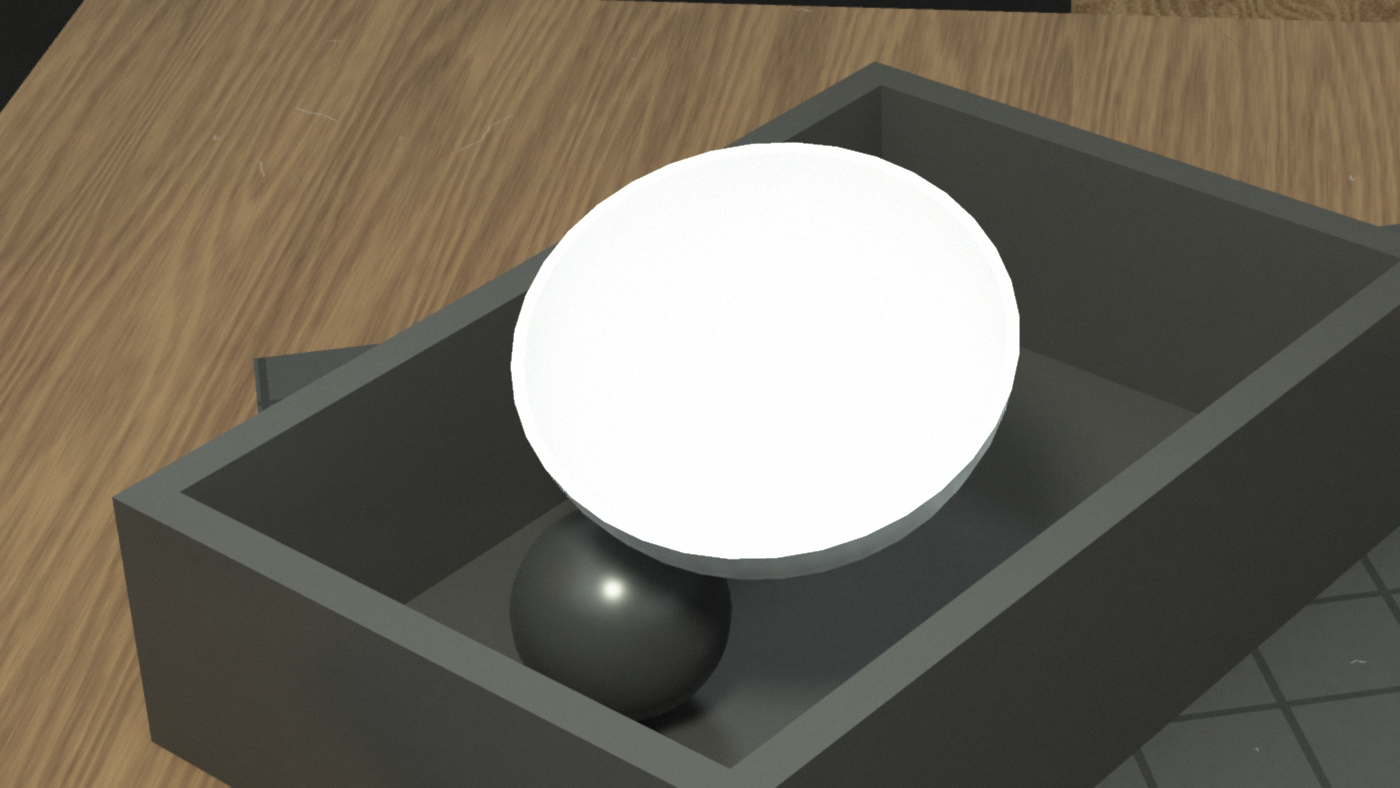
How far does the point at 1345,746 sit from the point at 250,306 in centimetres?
38.7

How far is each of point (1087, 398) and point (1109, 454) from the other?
0.101 feet

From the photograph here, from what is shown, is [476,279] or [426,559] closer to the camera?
[426,559]

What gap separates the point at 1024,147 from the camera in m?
0.941

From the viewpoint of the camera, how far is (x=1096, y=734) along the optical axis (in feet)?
2.602

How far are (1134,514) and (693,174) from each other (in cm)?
14.4

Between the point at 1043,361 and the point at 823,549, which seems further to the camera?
the point at 1043,361

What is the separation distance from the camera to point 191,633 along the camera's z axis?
2.612ft

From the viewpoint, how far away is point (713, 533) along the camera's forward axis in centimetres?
80.7

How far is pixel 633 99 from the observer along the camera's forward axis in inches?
44.73

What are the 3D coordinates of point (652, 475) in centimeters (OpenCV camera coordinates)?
(-1.2, 2.1, 81.8)

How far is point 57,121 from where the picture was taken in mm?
1140

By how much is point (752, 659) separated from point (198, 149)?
1.187 feet

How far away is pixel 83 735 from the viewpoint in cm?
83.7

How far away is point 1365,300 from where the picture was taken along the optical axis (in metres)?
0.849

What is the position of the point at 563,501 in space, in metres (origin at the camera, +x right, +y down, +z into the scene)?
(-0.038, 0.030, 0.914)

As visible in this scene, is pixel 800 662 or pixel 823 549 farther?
pixel 800 662
